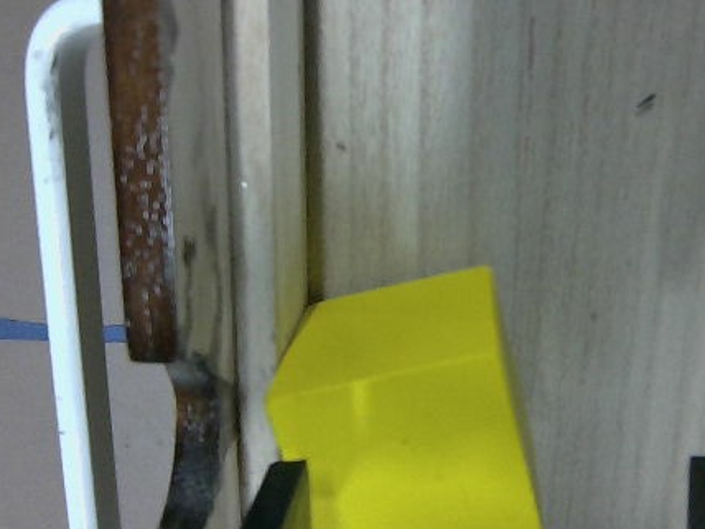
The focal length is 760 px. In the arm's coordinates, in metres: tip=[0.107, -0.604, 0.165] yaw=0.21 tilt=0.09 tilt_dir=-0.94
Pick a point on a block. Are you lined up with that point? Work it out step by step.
Block: at (392, 399)
Where the gripper would land: (493, 481)
Offset right in the picture ≈ -0.021 m
Offset up in the picture ≈ 0.019 m
Picture right, in the arm's axes = (cos(yaw), sin(yaw)) = (cos(0.21), sin(0.21)) = (0.978, 0.208)
Picture up, in the arm's axes = (-sin(yaw), cos(yaw)) = (-0.208, 0.978)
Move = offset right × picture right + offset up × picture up = -0.021 × (0.978, 0.208) + 0.019 × (-0.208, 0.978) = (-0.024, 0.014) m
Goal = tip + move = (0.107, -0.604) + (-0.024, 0.014) = (0.083, -0.590) m
Length of the move = √((-0.024)² + 0.014²) = 0.028 m
Lined up (within 0.02 m)? 0.028 ≥ 0.02, so no
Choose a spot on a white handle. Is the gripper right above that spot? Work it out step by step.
White handle: at (66, 28)
Where the gripper would land: (493, 481)
Offset right in the picture ≈ -0.085 m
Offset up in the picture ≈ 0.096 m
Picture right, in the arm's axes = (cos(yaw), sin(yaw)) = (cos(0.21), sin(0.21)) = (0.978, 0.208)
Picture up, in the arm's axes = (-sin(yaw), cos(yaw)) = (-0.208, 0.978)
Move = offset right × picture right + offset up × picture up = -0.085 × (0.978, 0.208) + 0.096 × (-0.208, 0.978) = (-0.103, 0.076) m
Goal = tip + move = (0.107, -0.604) + (-0.103, 0.076) = (0.004, -0.528) m
Length of the move = √((-0.103)² + 0.076²) = 0.128 m
Lined up (within 0.02 m)? 0.128 ≥ 0.02, so no
